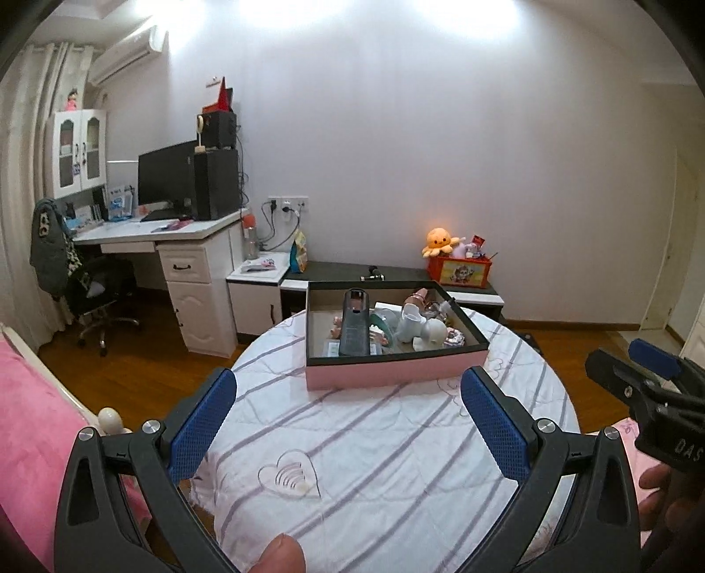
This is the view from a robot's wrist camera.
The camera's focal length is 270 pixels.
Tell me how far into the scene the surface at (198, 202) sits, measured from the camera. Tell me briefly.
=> Looks like 1194 millimeters.
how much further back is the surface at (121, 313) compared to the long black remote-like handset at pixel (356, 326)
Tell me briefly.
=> Depth difference is 1117 millimeters.
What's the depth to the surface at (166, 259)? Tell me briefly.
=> About 1118 millimeters.
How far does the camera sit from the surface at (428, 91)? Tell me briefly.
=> The depth is 1158 millimeters.
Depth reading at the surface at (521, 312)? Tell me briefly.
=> 1667 millimeters or so.
